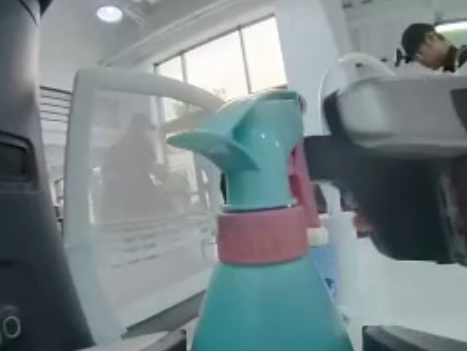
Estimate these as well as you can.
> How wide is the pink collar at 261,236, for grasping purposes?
1.6 centimeters
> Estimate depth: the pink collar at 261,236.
7.9 centimeters
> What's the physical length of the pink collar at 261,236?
2.7 centimeters
